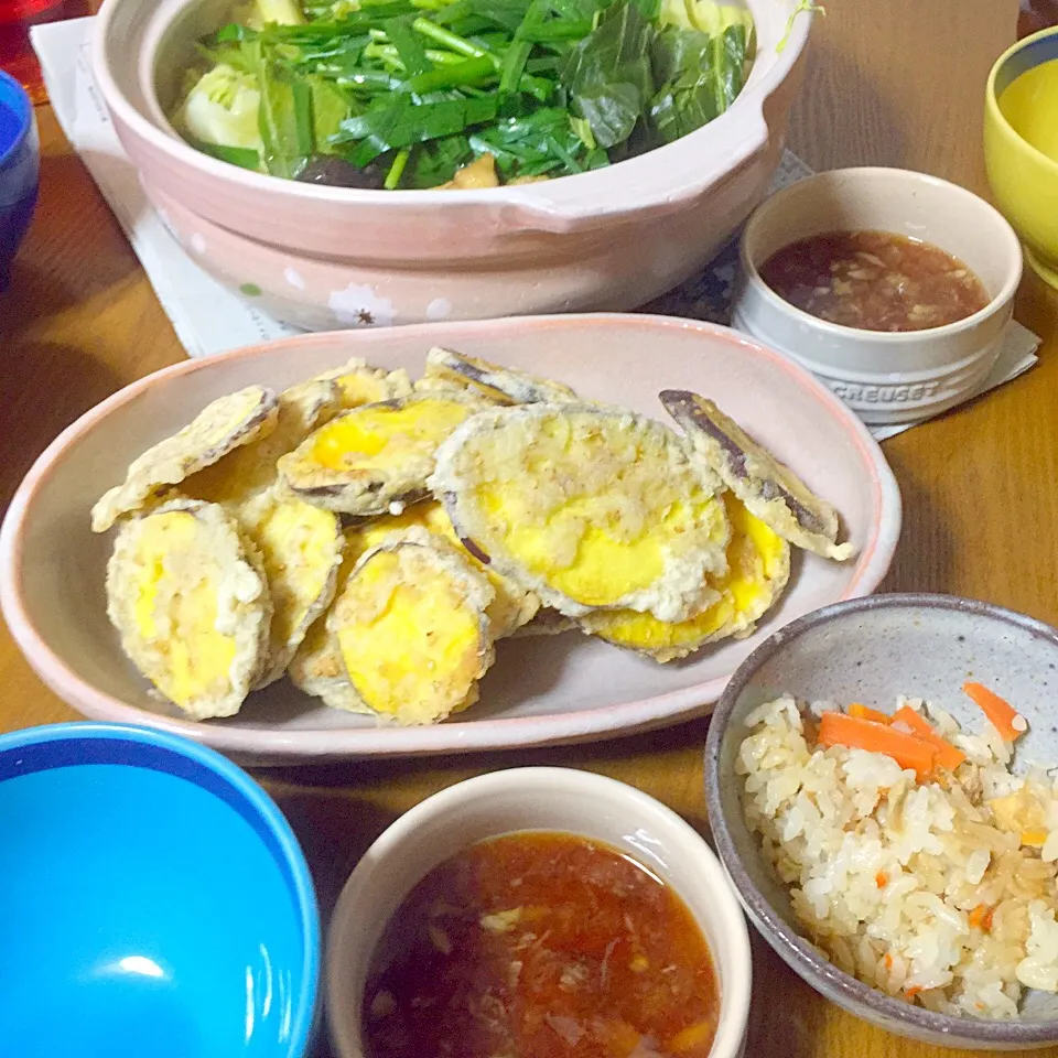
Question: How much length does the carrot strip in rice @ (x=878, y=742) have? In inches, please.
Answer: 1.3

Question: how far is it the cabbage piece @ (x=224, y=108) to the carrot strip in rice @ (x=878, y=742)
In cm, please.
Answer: 31.0

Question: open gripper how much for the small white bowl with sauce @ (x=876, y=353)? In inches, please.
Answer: 3.7

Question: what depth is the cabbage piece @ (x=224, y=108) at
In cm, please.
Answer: 54.0

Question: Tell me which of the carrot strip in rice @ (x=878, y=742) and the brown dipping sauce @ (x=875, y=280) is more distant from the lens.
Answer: brown dipping sauce

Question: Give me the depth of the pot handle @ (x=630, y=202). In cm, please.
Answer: 47.2

